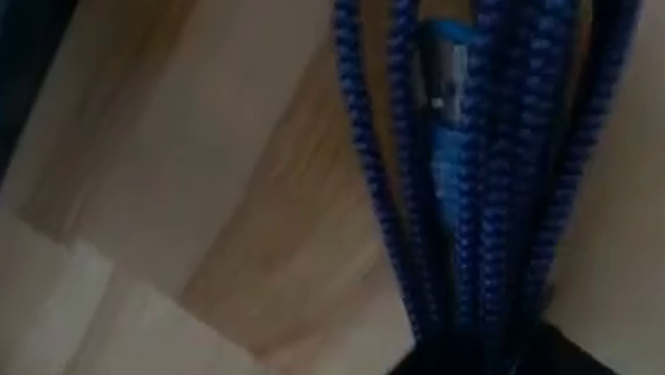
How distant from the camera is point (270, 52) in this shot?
9.2 centimetres

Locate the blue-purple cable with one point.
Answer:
(485, 110)

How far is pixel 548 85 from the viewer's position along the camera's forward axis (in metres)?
0.078

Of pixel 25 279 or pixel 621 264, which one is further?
pixel 25 279

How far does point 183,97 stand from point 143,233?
0.025 meters

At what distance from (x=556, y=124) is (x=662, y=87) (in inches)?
0.60

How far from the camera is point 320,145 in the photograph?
0.095m

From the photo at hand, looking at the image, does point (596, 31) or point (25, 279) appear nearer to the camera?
point (596, 31)

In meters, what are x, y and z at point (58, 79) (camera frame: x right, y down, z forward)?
(-0.040, -0.016, 0.103)

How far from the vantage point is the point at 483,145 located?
0.273ft

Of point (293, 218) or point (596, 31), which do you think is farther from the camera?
point (293, 218)

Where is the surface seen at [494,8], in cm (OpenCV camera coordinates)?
(2.0, -2.2, 7.7)

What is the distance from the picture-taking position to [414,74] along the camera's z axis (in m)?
0.086

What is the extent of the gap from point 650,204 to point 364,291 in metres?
0.047

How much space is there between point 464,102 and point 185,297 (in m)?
0.059

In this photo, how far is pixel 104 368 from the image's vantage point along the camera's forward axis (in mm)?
122

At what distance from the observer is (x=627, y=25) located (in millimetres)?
75

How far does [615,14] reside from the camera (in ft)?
0.246
